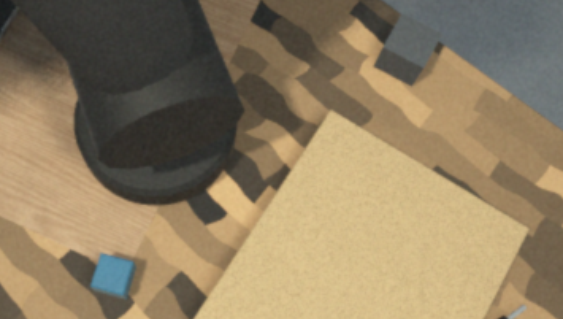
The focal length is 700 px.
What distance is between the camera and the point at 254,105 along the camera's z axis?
57.3cm

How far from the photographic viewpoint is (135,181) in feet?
1.664

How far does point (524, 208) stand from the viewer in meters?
0.569

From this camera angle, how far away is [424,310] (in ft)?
1.671

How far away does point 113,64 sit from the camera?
0.349 metres

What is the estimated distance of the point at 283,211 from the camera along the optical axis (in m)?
0.520

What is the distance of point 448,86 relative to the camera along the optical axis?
59.6 centimetres

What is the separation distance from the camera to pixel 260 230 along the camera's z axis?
514 millimetres

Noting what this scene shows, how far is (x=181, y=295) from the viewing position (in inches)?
20.49
